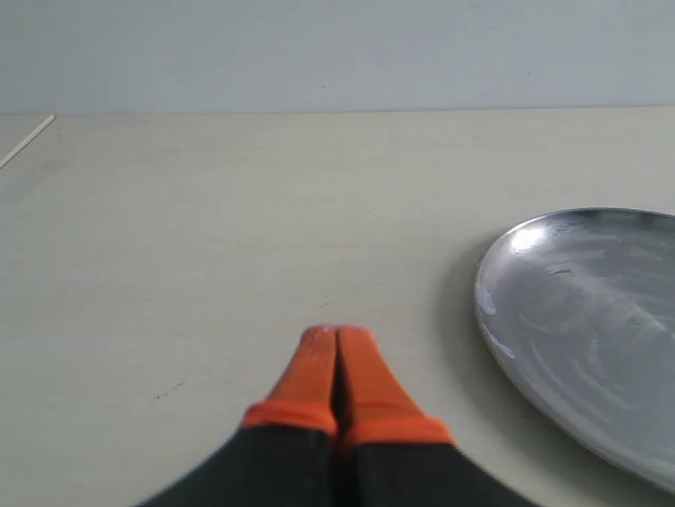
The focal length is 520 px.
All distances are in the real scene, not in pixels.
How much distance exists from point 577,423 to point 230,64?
1.751 ft

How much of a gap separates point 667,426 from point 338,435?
27.3 cm

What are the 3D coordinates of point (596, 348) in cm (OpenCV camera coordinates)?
(16.9, 7.6, 33.9)

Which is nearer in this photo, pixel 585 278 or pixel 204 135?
pixel 585 278

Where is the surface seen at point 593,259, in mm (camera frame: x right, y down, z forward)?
(200, 23, 406)

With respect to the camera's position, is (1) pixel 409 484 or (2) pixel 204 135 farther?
(2) pixel 204 135

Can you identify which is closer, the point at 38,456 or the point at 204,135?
the point at 38,456

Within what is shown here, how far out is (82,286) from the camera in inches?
15.98

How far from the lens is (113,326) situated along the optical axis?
0.37m

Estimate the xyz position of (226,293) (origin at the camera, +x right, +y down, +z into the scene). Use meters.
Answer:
(-0.082, 0.048, 0.394)

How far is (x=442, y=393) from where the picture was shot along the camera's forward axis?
1.038 feet

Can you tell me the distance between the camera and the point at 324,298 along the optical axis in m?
0.39

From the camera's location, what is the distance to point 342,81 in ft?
2.12

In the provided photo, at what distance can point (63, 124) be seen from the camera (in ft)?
2.17

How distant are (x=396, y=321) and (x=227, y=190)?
23.6 cm

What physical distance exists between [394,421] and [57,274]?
41.1 cm

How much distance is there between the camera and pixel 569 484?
0.887 ft

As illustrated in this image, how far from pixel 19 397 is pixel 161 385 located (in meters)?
0.09

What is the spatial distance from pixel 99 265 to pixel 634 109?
62.5 cm

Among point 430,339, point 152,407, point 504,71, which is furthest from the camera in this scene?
point 504,71

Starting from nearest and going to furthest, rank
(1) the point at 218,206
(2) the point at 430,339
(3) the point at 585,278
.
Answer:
(2) the point at 430,339 < (3) the point at 585,278 < (1) the point at 218,206

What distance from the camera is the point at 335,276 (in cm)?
40.6

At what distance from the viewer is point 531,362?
33.0 centimetres
